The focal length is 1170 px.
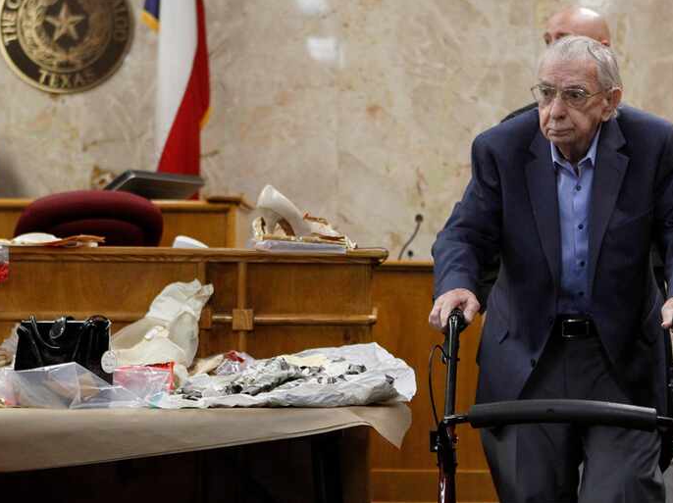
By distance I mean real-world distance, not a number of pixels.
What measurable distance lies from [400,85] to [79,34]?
183 cm

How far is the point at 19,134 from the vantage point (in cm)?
662

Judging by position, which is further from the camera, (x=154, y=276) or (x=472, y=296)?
(x=154, y=276)

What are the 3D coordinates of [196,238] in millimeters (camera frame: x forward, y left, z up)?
(5220, 623, 57)

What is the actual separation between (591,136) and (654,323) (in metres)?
0.40

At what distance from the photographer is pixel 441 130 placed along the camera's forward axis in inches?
255

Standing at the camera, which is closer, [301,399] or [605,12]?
[301,399]

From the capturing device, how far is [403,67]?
6.52 meters

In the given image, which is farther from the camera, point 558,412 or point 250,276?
point 250,276

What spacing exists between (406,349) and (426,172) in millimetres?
2067

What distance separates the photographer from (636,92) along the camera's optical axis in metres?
6.30

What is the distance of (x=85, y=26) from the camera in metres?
6.62

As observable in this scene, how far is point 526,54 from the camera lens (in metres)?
6.43

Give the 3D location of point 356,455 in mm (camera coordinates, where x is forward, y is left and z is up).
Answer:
(3028, -52, -530)

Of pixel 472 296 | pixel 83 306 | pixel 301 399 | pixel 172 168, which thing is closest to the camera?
pixel 472 296

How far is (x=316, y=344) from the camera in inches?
132

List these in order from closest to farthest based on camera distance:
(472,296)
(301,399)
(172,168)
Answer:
(472,296) → (301,399) → (172,168)

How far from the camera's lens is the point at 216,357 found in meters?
3.19

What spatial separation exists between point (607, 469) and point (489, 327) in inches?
16.3

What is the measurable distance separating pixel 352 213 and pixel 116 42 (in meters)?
1.65

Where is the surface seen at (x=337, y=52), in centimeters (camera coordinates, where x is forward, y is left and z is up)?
(657, -1, 112)

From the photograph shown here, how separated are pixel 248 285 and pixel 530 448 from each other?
1288 millimetres

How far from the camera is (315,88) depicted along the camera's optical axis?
6.56 meters
